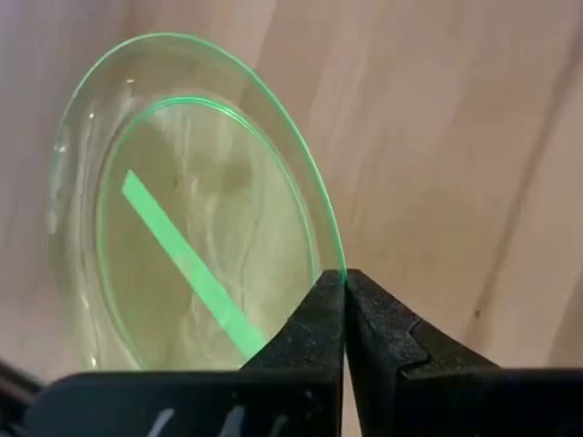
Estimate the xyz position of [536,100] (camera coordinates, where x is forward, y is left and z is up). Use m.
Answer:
(0.222, -0.144, 0.070)

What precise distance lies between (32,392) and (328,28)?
37.7 centimetres

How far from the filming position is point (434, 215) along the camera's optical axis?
0.793 feet

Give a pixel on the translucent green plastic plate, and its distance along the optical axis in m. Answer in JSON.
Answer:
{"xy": [194, 213], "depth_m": 0.139}

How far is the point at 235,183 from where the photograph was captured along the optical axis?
13.1 cm

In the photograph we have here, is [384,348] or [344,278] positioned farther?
[344,278]

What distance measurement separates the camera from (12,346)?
1.158 feet

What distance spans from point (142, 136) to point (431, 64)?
18.3cm

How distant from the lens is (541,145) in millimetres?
222

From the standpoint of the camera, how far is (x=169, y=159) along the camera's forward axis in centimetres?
14.0

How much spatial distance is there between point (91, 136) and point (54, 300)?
0.802 ft

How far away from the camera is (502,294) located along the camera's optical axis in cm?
23.0

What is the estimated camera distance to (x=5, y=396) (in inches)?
13.44

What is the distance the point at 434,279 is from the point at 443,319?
0.03m

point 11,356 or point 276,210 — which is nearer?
point 276,210

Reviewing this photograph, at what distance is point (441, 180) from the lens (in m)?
0.24

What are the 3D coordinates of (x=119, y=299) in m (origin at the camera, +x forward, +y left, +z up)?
(0.157, 0.067, -0.032)
